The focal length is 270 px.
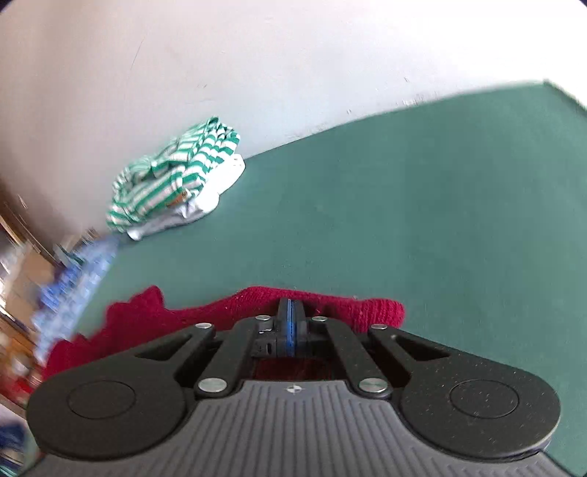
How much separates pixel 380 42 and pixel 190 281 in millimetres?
346

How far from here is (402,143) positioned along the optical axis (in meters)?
0.251

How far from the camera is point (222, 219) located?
0.320 m

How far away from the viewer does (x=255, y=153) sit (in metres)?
0.430

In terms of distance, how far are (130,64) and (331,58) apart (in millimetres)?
341

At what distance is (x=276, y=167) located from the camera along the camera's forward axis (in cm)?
34.6

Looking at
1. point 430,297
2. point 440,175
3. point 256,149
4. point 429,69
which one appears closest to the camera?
point 430,297

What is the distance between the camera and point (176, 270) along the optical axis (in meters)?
0.291

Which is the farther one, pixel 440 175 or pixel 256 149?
pixel 256 149

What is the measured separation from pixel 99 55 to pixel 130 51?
91 millimetres

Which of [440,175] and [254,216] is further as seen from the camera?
[254,216]

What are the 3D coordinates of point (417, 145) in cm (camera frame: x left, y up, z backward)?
(-11.6, 8.9, -23.6)

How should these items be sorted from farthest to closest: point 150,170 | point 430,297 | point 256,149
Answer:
point 256,149
point 150,170
point 430,297

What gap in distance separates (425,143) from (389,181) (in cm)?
6.3

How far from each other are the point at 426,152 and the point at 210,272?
23.2cm

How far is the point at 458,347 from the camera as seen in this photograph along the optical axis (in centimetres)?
11.2

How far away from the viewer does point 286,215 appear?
259 mm

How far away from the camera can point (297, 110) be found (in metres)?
0.359

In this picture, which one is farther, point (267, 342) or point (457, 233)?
point (457, 233)

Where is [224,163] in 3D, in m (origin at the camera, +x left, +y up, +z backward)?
(0.098, 0.102, -0.355)

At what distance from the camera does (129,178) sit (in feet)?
1.208

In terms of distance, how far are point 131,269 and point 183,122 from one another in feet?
0.847

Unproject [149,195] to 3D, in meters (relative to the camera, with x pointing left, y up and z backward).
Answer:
(0.193, 0.056, -0.324)
